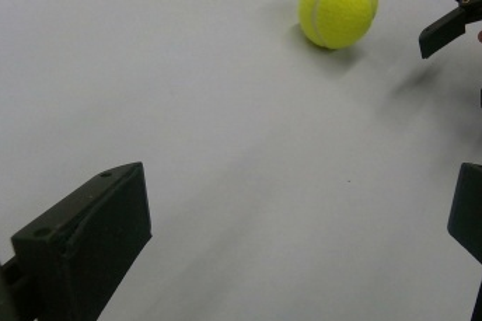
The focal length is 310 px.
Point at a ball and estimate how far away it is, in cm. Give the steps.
Location: (336, 21)
Edges: (300, 25), (370, 25)
Apparent size = 370 - 300 = 70 px
True size ≈ 5.7 cm
Depth = focal length × true size / apparent size = 310 × 5.7 / 70 = 25.2 cm
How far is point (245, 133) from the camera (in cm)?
21.6
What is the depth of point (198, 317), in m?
0.156
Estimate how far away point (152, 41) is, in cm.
23.3
